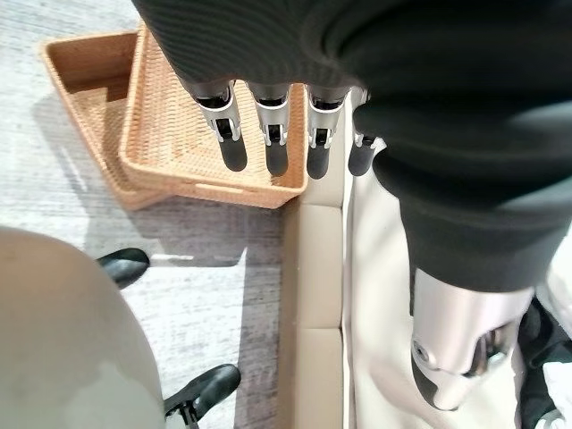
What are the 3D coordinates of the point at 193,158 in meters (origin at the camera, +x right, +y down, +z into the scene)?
(-0.175, -0.125, 0.488)

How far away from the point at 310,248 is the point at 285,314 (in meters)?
0.140

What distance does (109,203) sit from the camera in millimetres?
540

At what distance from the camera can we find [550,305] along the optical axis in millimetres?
324

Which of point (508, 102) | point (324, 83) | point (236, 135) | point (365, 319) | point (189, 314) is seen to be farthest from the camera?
point (189, 314)

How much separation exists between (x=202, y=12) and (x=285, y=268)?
19.21 inches

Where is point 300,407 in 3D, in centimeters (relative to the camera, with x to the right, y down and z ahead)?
(1.2, 26.7, 41.0)

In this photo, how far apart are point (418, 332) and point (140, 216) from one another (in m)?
0.594

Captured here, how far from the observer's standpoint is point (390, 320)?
15.01 inches

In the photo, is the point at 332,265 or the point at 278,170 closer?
the point at 278,170

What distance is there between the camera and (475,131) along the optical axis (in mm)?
45

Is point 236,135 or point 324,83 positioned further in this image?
point 236,135

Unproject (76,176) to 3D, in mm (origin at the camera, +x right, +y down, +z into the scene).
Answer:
(-412, -99, 526)

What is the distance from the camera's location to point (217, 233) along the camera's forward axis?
612 millimetres

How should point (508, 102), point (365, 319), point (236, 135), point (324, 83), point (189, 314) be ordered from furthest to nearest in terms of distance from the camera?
point (189, 314) > point (365, 319) > point (236, 135) > point (324, 83) > point (508, 102)

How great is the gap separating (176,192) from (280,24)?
43.3cm

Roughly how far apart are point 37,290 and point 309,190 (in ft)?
1.205

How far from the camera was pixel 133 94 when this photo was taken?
350mm

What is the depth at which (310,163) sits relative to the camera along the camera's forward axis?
6.91 inches

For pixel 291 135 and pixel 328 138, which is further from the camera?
pixel 291 135

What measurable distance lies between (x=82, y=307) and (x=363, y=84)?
0.717 feet

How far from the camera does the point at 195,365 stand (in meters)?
0.558

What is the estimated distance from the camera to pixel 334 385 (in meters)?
0.414
